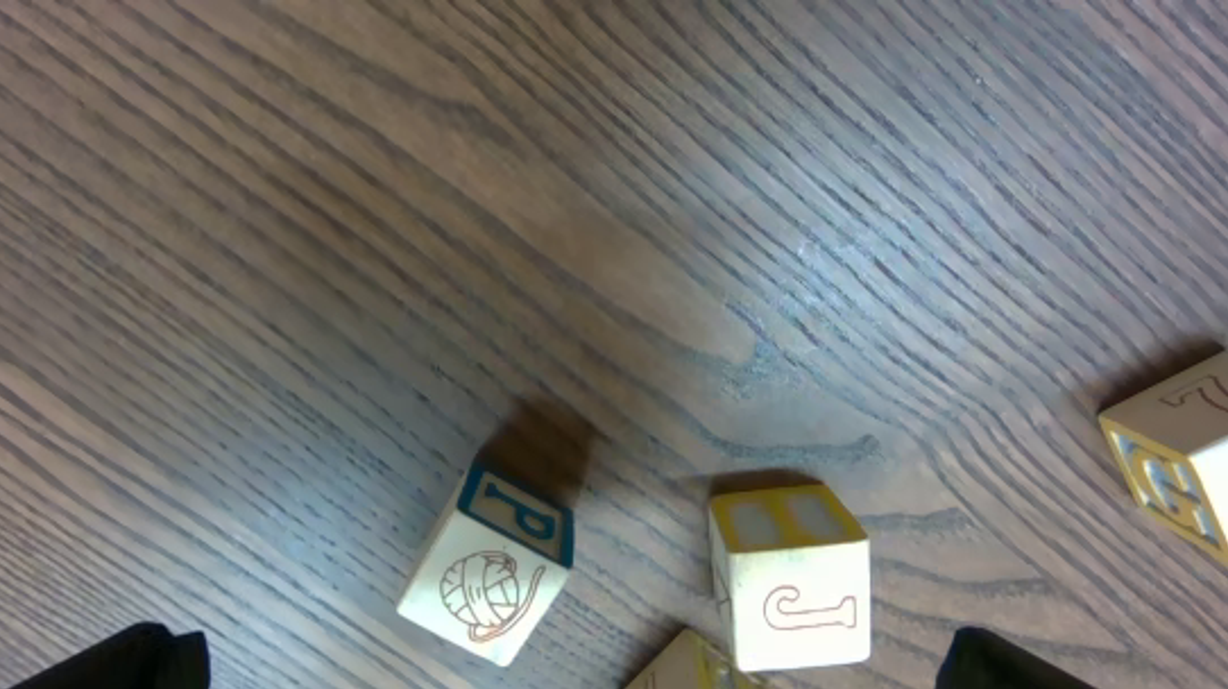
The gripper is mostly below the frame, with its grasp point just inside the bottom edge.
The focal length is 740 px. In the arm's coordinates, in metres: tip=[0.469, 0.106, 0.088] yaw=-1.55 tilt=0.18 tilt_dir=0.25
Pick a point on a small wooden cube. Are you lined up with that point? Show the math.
Small wooden cube: pixel (789, 540)
Spot straight below the gripper: (554, 441)
Error right in the image ≈ 0.053 m
Error up in the image ≈ -0.012 m
Image right, in the arm's axes = (cos(yaw), sin(yaw)) = (cos(-1.55), sin(-1.55)) = (0.021, -1.000)
Image up, in the arm's axes = (-sin(yaw), cos(yaw)) = (1.000, 0.021)
Move = error right × image right + error up × image up = 0.053 × (0.021, -1.000) + (-0.012) × (1.000, 0.021) = (-0.011, -0.053) m
Target = tip + move = (0.469, 0.106) + (-0.011, -0.053) = (0.458, 0.053) m
Distance to move = √((-0.011)² + (-0.053)²) = 0.054 m
Lined up (within 0.02 m)? 0.054 ≥ 0.02, so no
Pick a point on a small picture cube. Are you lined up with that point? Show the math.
Small picture cube: pixel (497, 563)
Spot straight below the gripper: (554, 441)
Error right in the image ≈ -0.011 m
Error up in the image ≈ -0.018 m
Image right, in the arm's axes = (cos(yaw), sin(yaw)) = (cos(-1.55), sin(-1.55)) = (0.021, -1.000)
Image up, in the arm's axes = (-sin(yaw), cos(yaw)) = (1.000, 0.021)
Move = error right × image right + error up × image up = -0.011 × (0.021, -1.000) + (-0.018) × (1.000, 0.021) = (-0.018, 0.011) m
Target = tip + move = (0.469, 0.106) + (-0.018, 0.011) = (0.451, 0.117) m
Distance to move = √((-0.018)² + 0.011²) = 0.021 m
Lined up (within 0.02 m)? 0.021 ≥ 0.02, so no
